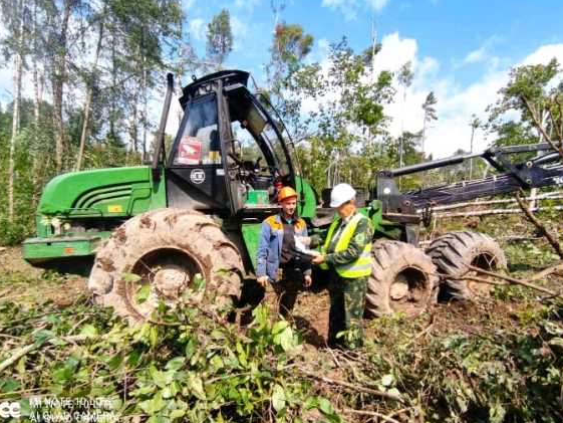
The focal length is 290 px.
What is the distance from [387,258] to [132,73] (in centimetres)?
1627

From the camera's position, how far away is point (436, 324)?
246 centimetres

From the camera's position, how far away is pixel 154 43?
14590 millimetres

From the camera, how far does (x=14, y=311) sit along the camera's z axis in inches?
86.2

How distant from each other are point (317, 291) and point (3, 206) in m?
9.75

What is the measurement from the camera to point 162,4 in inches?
564

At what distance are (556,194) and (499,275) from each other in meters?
9.43

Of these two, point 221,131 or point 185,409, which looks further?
point 221,131

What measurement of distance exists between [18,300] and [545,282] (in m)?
4.96

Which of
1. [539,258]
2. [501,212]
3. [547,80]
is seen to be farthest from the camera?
[547,80]

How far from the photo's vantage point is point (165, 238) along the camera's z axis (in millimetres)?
2913

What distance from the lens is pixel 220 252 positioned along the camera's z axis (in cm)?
295

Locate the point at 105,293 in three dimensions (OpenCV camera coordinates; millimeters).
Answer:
(-1663, 781, 2785)

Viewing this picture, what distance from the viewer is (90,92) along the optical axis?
12.8m

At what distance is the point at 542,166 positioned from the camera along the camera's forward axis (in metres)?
4.30

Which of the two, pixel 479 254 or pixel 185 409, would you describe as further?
pixel 479 254

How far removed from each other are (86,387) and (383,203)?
13.1 ft

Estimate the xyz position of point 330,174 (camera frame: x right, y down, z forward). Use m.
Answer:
(2.29, -1.72, 13.76)

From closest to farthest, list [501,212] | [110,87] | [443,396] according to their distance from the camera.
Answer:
[443,396] → [501,212] → [110,87]

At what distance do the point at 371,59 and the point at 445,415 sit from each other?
745 inches

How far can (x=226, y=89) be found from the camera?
356 centimetres

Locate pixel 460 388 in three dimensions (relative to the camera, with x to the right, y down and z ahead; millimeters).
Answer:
(1016, 1005, 1661)

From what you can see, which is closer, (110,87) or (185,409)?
(185,409)
